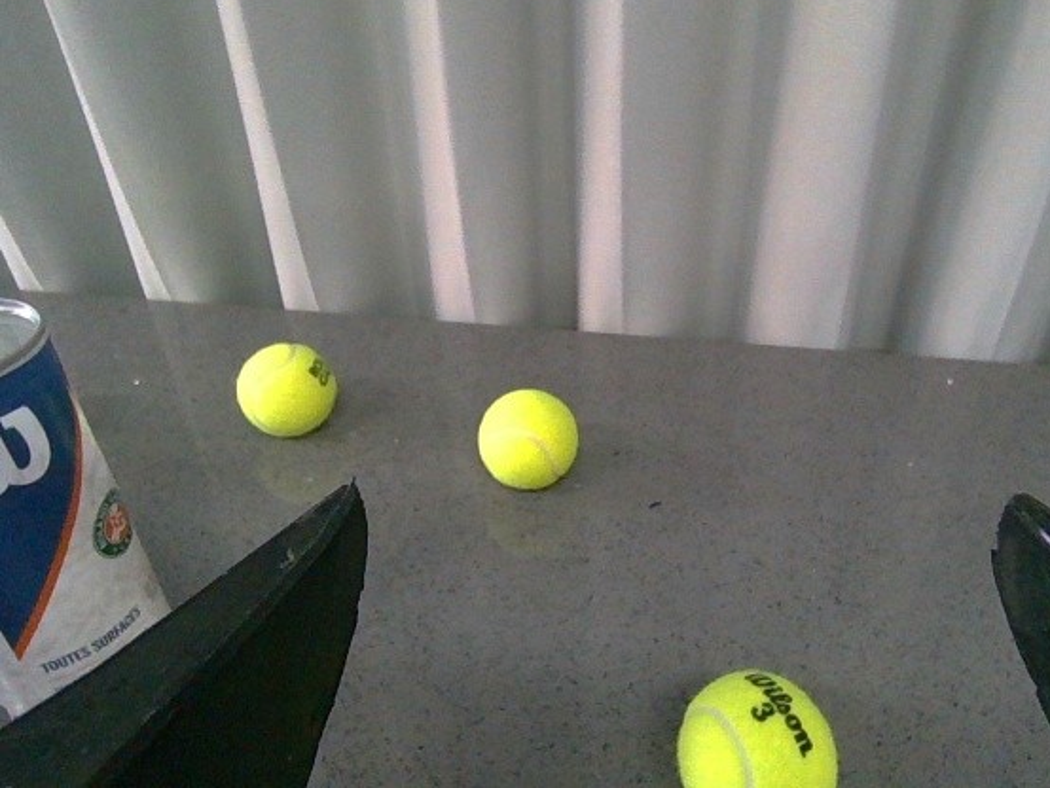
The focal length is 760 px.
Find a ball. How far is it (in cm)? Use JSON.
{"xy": [757, 737], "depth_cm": 29.8}
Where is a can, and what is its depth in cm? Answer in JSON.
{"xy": [48, 525], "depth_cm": 26.1}
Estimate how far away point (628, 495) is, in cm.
51.6
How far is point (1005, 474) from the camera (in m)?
0.546
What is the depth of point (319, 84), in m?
0.628
